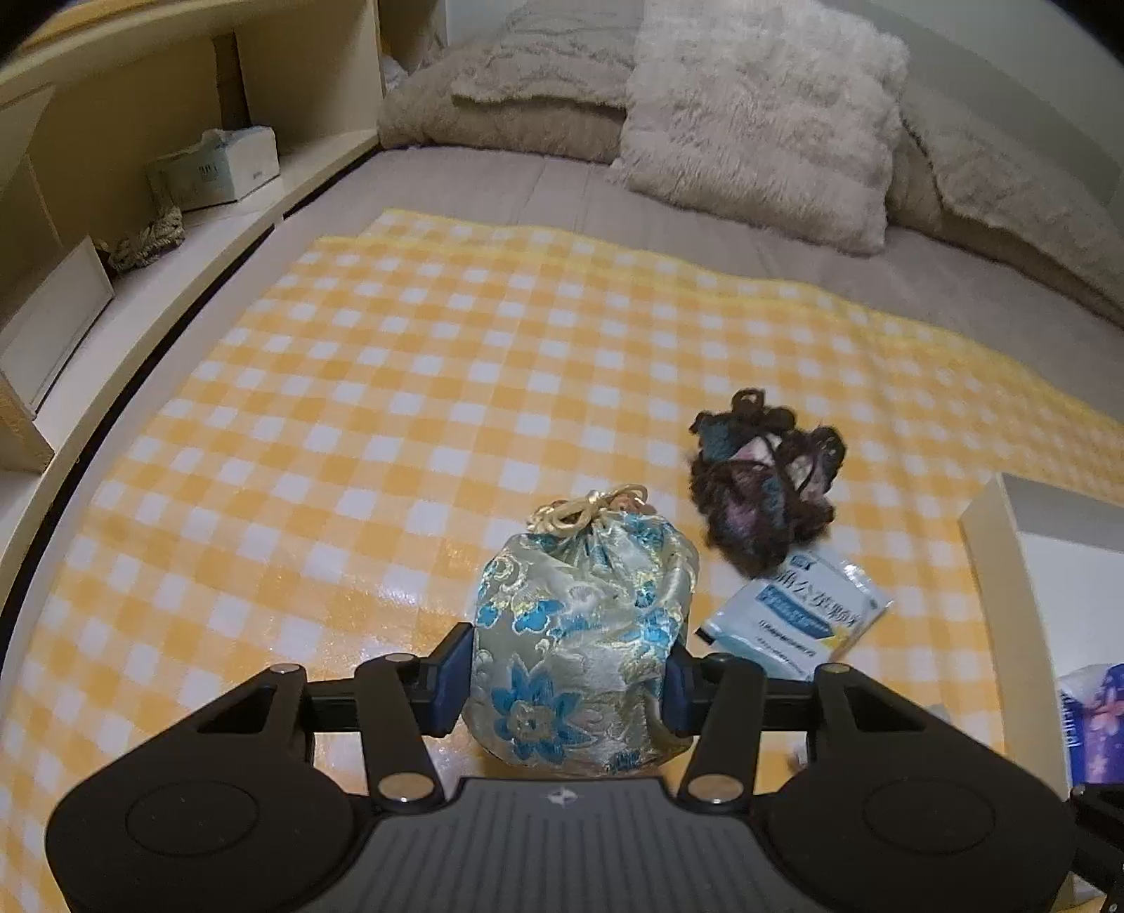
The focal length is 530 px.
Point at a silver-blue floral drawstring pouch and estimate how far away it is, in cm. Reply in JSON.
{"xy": [583, 603], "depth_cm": 12.8}
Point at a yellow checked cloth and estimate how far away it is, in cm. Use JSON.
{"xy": [435, 378], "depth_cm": 31.7}
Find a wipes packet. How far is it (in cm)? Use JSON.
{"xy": [794, 619], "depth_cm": 23.4}
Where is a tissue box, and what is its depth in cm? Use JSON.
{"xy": [224, 166], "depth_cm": 40.2}
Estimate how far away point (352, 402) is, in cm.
29.6
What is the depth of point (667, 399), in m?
0.33
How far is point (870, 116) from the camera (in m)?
0.41
